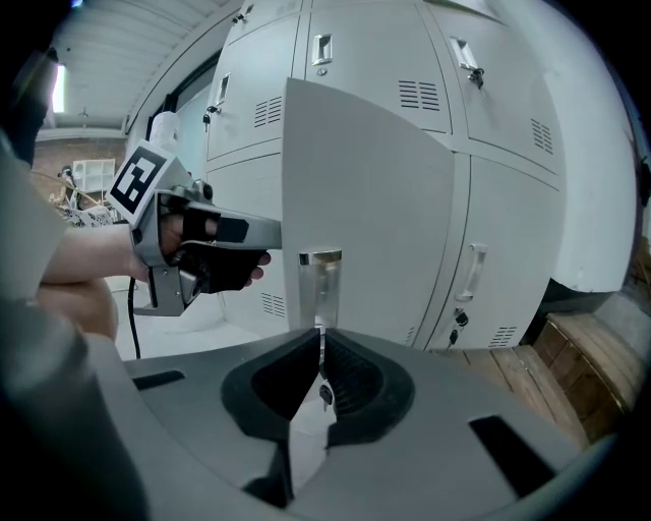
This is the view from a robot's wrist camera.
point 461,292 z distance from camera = 22.8 centimetres
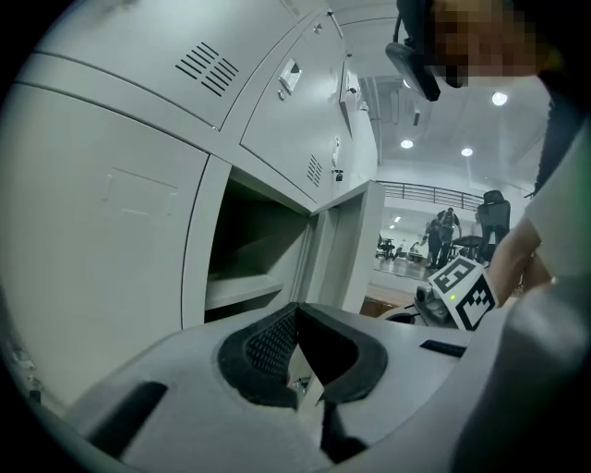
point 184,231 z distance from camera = 11.8 centimetres
